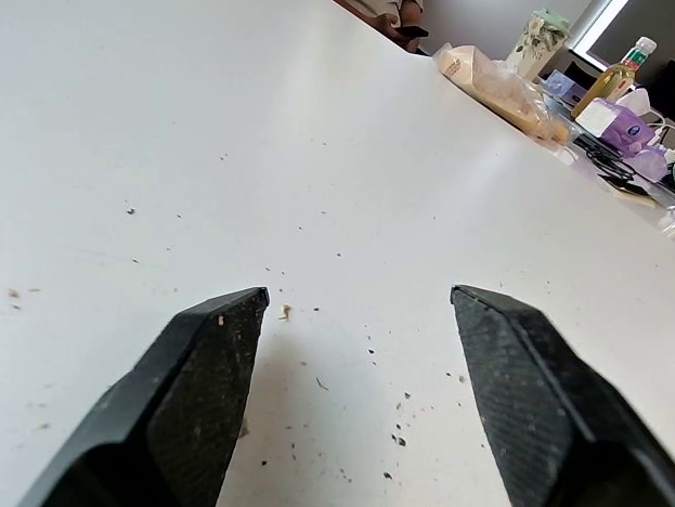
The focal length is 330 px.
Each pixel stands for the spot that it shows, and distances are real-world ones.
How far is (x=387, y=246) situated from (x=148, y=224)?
4.12 inches

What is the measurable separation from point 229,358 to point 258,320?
23 millimetres

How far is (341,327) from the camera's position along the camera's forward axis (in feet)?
0.401

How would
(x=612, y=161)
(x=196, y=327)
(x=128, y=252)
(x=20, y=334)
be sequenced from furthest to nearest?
(x=612, y=161) > (x=128, y=252) > (x=20, y=334) > (x=196, y=327)

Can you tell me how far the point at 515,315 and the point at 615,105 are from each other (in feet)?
2.764

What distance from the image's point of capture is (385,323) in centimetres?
13.1

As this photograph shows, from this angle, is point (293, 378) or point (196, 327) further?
point (293, 378)

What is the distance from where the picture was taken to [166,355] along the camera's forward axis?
0.199ft

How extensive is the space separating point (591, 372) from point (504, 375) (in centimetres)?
1.6

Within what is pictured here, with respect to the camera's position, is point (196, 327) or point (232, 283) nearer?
point (196, 327)

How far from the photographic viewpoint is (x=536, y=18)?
2.035 ft

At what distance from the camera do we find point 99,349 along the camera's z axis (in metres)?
0.089

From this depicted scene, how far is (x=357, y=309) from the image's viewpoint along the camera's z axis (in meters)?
0.131

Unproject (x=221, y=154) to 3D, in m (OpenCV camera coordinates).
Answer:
(-0.056, -0.048, 0.167)

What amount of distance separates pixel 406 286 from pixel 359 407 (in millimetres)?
66

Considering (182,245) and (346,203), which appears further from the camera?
(346,203)

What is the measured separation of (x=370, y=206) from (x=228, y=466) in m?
0.142

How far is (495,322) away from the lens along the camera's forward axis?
0.070m

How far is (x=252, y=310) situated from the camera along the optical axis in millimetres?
96

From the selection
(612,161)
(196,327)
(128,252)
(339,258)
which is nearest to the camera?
(196,327)

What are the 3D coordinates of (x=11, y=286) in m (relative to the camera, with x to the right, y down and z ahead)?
(-0.090, 0.009, 0.094)

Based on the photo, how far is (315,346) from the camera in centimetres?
11.3

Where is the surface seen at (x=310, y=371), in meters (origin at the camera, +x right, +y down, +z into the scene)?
(-0.009, 0.039, 0.107)
